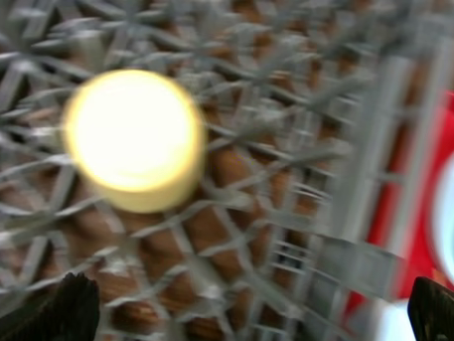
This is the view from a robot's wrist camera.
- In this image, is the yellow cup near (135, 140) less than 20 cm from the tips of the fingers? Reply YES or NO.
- YES
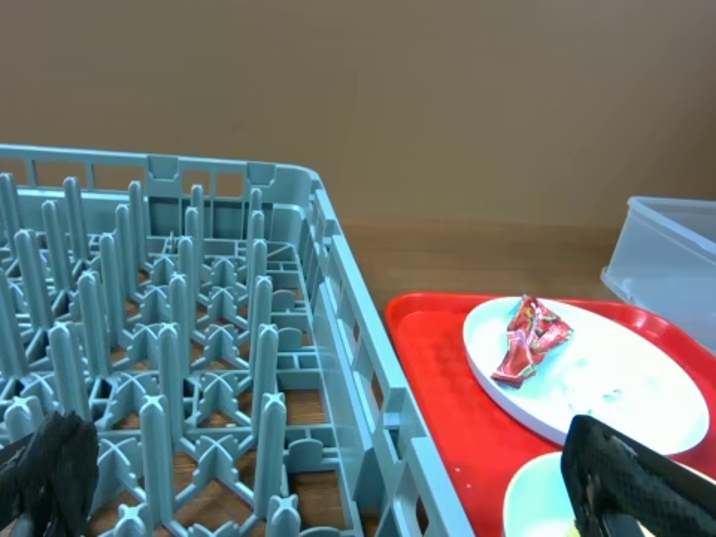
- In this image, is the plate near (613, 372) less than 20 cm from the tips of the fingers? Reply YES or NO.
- NO
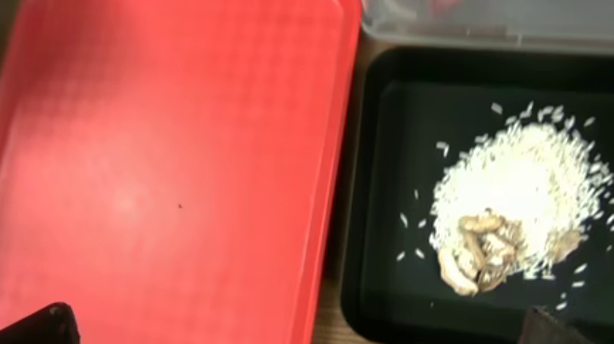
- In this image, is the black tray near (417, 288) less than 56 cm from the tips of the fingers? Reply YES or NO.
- YES
